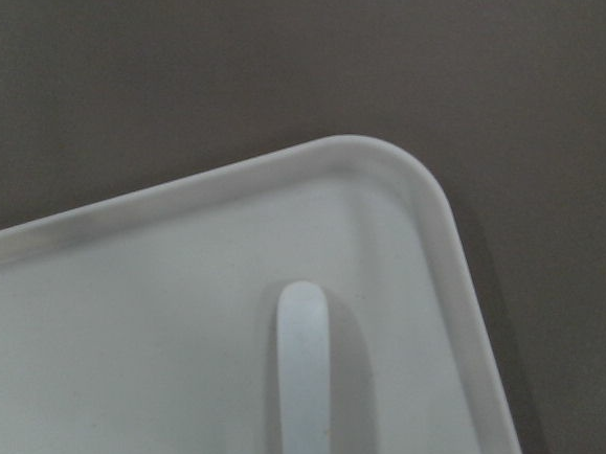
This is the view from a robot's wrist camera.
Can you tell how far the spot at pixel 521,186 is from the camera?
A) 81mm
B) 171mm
B)
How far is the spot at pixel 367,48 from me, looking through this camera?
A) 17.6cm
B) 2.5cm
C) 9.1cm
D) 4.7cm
A)
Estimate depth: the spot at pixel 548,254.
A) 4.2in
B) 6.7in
B)
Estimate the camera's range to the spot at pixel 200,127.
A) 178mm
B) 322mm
A)
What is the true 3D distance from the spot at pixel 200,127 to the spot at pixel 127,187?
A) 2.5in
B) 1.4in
B)
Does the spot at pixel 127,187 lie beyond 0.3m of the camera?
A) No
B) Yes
A)
